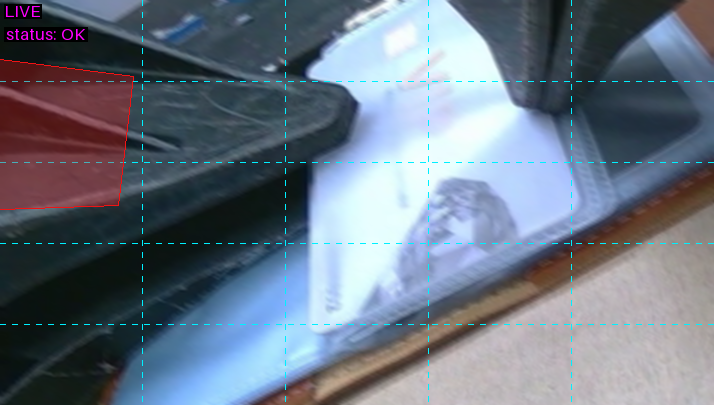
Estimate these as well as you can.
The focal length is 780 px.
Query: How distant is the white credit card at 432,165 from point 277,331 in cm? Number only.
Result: 4.4
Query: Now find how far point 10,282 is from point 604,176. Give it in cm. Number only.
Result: 11.3
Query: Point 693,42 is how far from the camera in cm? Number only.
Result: 13.5
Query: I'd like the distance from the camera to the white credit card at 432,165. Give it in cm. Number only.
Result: 15.4
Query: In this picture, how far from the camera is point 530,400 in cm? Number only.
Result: 11.6
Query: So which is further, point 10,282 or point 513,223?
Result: point 10,282
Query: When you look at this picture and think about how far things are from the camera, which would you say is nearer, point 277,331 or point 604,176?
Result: point 604,176
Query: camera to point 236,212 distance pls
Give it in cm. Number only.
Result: 17.6
